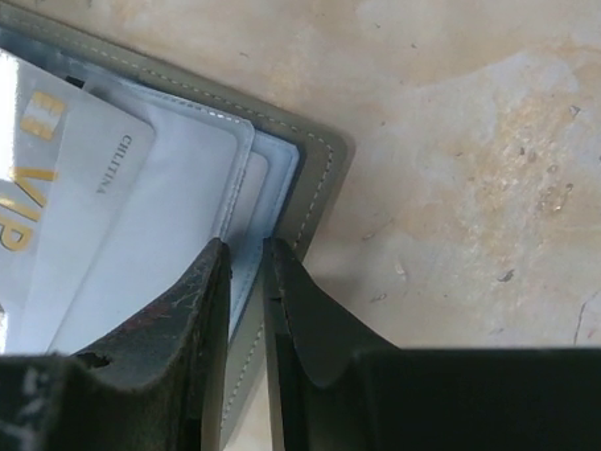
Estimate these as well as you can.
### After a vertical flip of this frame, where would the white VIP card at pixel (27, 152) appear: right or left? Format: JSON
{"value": "left"}

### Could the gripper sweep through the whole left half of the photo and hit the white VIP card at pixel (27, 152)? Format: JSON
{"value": "yes"}

